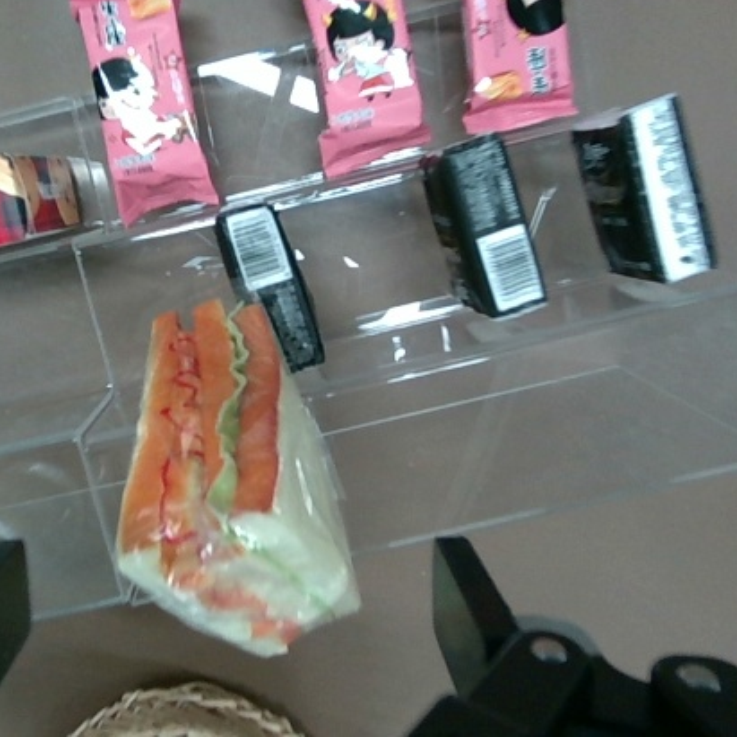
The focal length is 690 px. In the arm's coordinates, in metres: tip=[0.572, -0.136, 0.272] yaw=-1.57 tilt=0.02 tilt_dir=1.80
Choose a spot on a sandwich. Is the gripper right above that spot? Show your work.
Sandwich: pixel (221, 477)
Going straight down, the gripper lands at: (246, 493)
Offset right in the image ≈ -0.008 m
Offset up in the image ≈ 0.000 m
Image right, in the arm's axes = (cos(yaw), sin(yaw)) = (cos(-1.57), sin(-1.57)) = (0.001, -1.000)
Image up, in the arm's axes = (-sin(yaw), cos(yaw)) = (1.000, 0.001)
Move = offset right · image right + offset up · image up = -0.008 · (0.001, -1.000) + 0.000 · (1.000, 0.001) = (0.000, 0.008) m
Target = tip + move = (0.572, -0.136) + (0.000, 0.008) = (0.572, -0.128) m
Distance to move = √(0.000² + 0.008²) = 0.008 m
Lined up (within 0.02 m)? 0.008 < 0.02, so yes
